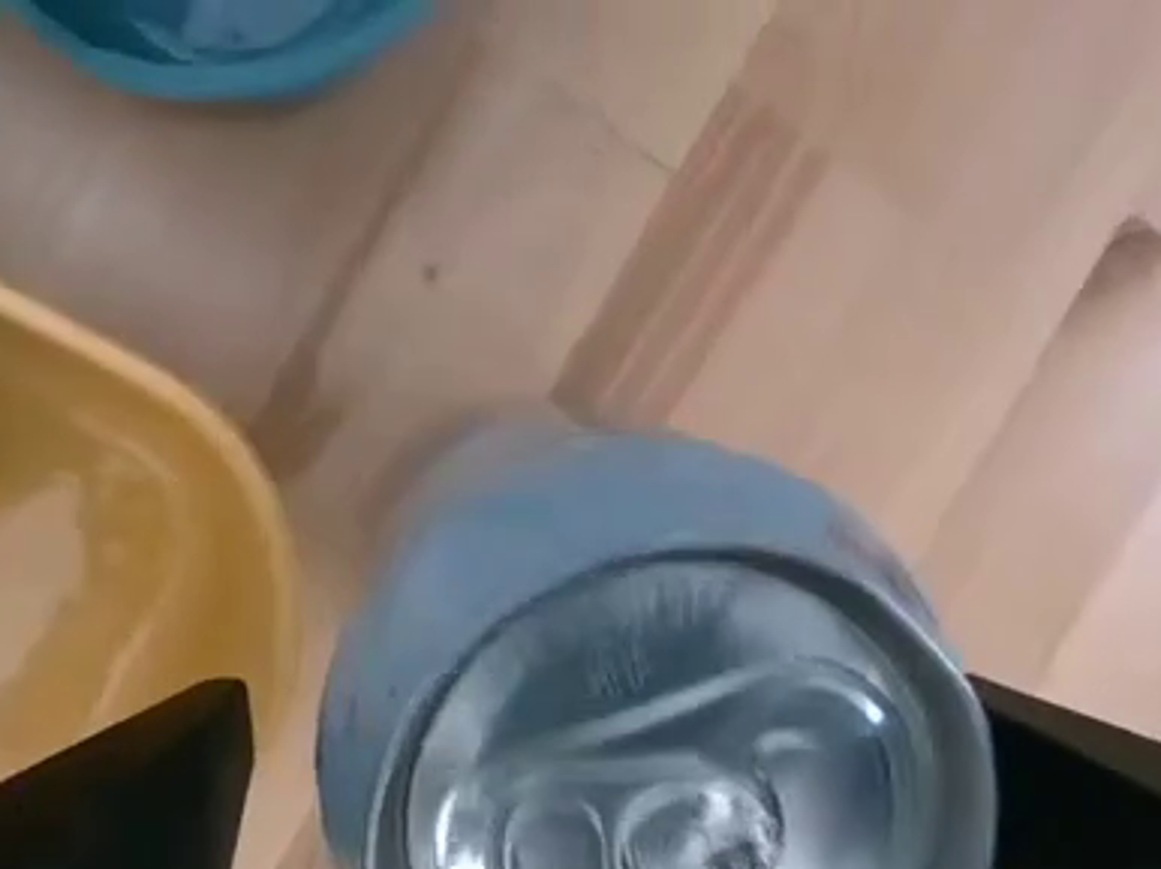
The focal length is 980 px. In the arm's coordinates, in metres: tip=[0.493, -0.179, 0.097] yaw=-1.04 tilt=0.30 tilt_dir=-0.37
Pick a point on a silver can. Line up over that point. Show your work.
Silver can: at (657, 765)
Where the gripper would land: (603, 719)
Gap right in the picture: about -0.004 m
Gap up in the picture: about 0.005 m, after correcting for the viewing angle (in raw pixels, the point is below the landing spot)
Picture right, in the arm's axes = (cos(yaw), sin(yaw)) = (cos(-1.04), sin(-1.04)) = (0.506, -0.862)
Picture up, in the arm's axes = (-sin(yaw), cos(yaw)) = (0.862, 0.506)
Move = gap right * picture right + gap up * picture up = -0.004 * (0.506, -0.862) + 0.005 * (0.862, 0.506) = (0.002, 0.006) m
Target = tip + move = (0.493, -0.179) + (0.002, 0.006) = (0.495, -0.173) m
Distance to move = sqrt(0.002^2 + 0.006^2) = 0.006 m
Already lined up (within 0.02 m)? 0.006 < 0.02, so yes
